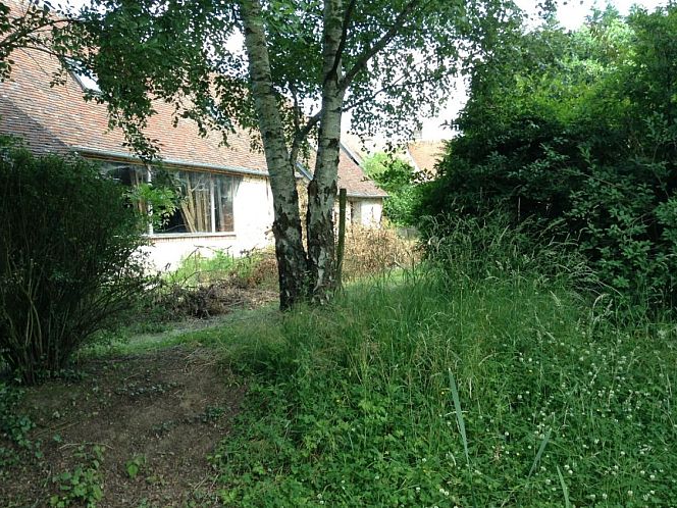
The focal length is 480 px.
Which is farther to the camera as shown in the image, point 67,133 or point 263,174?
point 263,174

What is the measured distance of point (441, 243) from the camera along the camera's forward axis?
5338 mm

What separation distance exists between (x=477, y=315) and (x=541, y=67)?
13.3ft

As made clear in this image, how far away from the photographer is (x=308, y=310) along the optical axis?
4.59m

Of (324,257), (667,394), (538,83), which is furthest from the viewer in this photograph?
(538,83)

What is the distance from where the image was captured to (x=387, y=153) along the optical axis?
8.14 m

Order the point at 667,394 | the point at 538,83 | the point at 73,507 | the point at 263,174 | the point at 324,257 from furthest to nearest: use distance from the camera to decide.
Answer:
the point at 263,174 > the point at 538,83 > the point at 324,257 > the point at 667,394 > the point at 73,507

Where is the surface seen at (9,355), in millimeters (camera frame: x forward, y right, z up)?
(3859, -2614, -808)

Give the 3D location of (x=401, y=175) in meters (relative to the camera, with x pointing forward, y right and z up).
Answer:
(7.33, 0.97, 1.20)

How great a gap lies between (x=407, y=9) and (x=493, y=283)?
130 inches

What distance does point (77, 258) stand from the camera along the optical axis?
3.75 m

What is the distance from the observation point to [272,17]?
386 centimetres

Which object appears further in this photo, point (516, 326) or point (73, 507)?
point (516, 326)

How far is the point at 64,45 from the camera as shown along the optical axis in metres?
4.71

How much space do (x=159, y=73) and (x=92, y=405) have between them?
3232mm

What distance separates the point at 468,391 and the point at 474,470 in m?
0.64

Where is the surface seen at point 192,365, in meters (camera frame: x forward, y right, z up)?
(4.31, -1.31, -1.00)

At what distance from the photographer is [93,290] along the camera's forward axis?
3905 mm

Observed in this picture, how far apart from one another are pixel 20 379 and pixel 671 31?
7.14m

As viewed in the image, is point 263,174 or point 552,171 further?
point 263,174

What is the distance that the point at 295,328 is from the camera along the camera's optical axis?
4211mm

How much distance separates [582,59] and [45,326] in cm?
716

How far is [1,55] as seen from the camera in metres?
4.78
